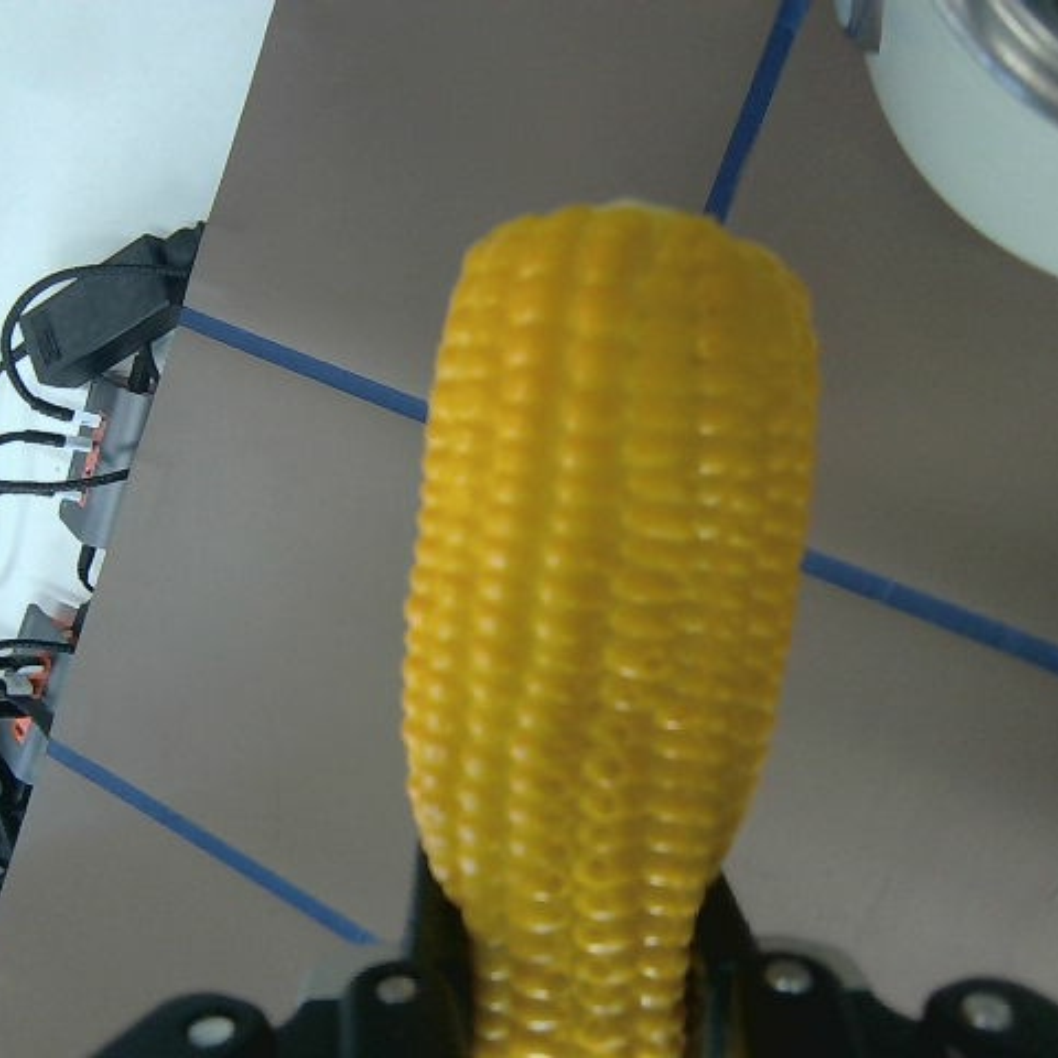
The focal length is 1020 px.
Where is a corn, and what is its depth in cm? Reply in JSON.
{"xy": [605, 596], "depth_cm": 12.9}
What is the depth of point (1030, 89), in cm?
26.1
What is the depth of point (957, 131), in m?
0.313
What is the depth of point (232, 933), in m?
0.499
